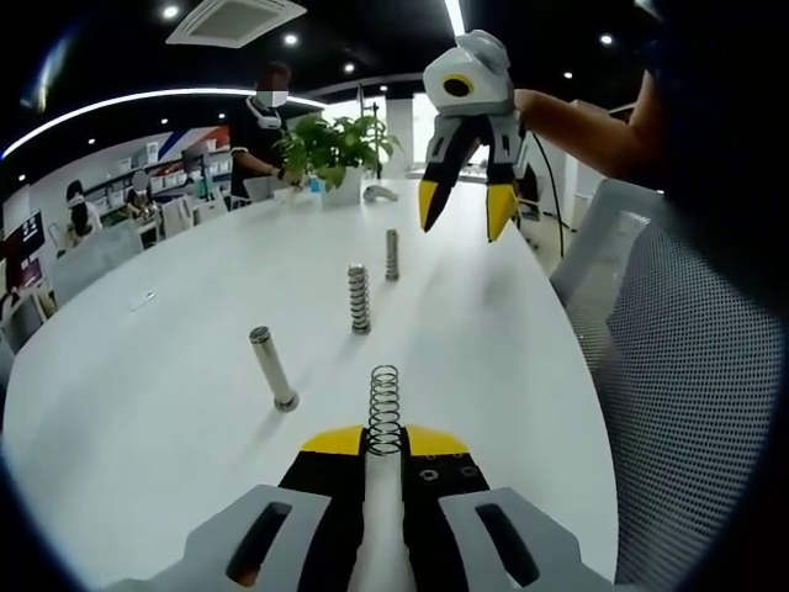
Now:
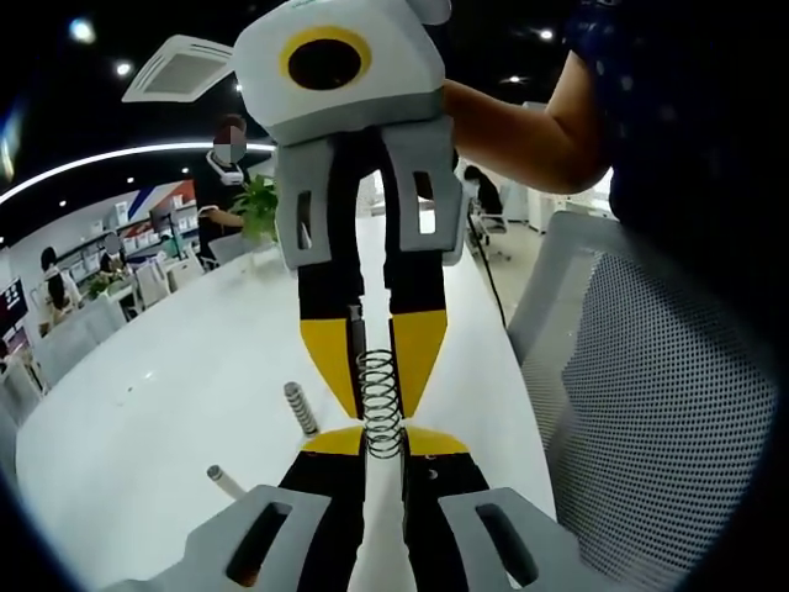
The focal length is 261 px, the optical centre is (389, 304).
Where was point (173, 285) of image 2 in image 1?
[198, 221]
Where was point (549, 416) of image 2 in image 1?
[590, 356]
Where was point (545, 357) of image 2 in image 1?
[587, 301]
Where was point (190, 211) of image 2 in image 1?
[223, 156]
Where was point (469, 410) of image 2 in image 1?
[522, 331]
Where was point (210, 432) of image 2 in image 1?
[239, 328]
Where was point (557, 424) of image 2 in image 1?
[599, 363]
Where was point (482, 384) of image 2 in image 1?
[532, 313]
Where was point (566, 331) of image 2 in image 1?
[609, 281]
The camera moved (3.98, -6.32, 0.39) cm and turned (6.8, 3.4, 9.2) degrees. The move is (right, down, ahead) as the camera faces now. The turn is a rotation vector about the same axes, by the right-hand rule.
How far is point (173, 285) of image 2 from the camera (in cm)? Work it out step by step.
In image 1: (198, 221)
Lens distortion: too large to triangulate
Depth by eye ≈ 213.1 cm
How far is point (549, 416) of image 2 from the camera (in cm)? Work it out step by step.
In image 1: (590, 356)
Lens distortion: too large to triangulate
Depth by eye ≈ 19.7 cm
